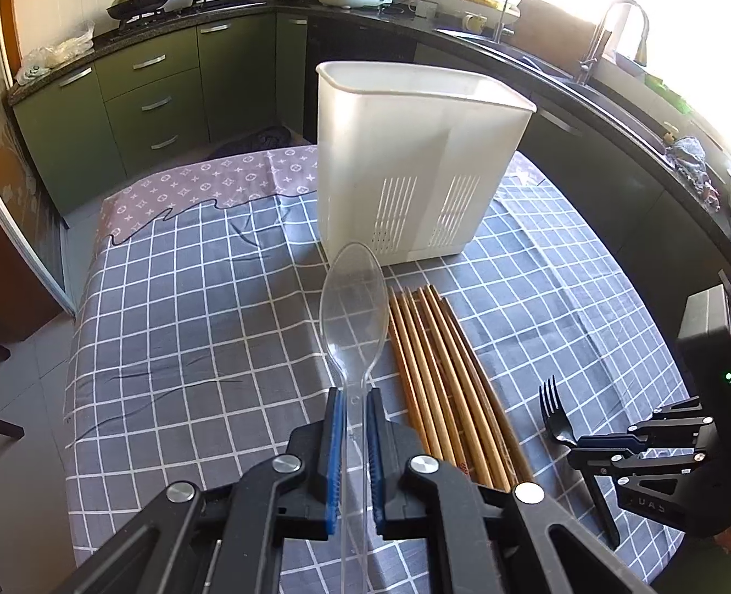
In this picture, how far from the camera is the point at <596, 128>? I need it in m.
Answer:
0.579 m
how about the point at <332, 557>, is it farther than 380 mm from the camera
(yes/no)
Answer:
No
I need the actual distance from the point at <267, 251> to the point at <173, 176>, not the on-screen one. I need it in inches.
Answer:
7.4 in
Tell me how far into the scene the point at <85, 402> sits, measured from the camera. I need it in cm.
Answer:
18.0 cm
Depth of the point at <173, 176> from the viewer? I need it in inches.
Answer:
13.4 in
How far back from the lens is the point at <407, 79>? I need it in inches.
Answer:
8.0 in
